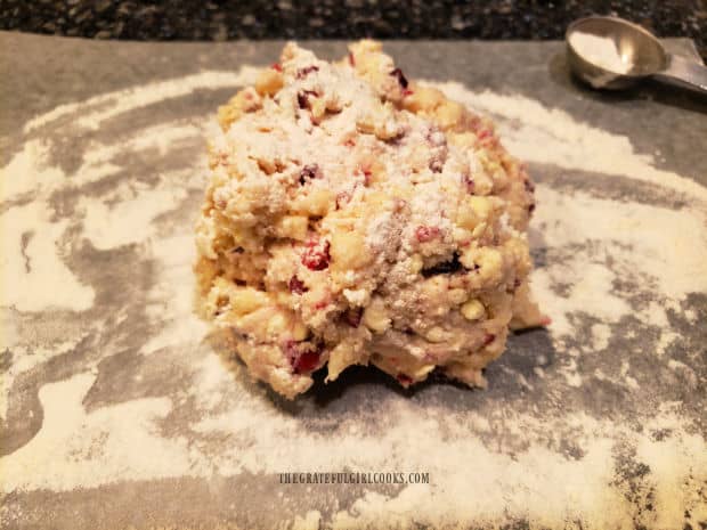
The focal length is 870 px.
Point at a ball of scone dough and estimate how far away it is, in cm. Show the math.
Location: (359, 225)
Edges: (219, 115), (503, 337)
Size in pixels = √((503 - 219)² + (337 - 115)²) = 360 px
Physical size ≈ 12.8 cm
Depth = focal length · physical size / size in pixels = 870 · 12.8 / 360 = 30.9 cm
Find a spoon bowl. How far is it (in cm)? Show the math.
Location: (626, 51)
Edges: (567, 45), (668, 62)
Size in pixels = √((668 - 567)² + (62 - 45)²) = 102 px
Physical size ≈ 4.8 cm
Depth = focal length · physical size / size in pixels = 870 · 4.8 / 102 = 40.9 cm
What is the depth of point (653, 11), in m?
0.45
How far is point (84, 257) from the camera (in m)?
0.36
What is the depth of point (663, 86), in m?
0.41
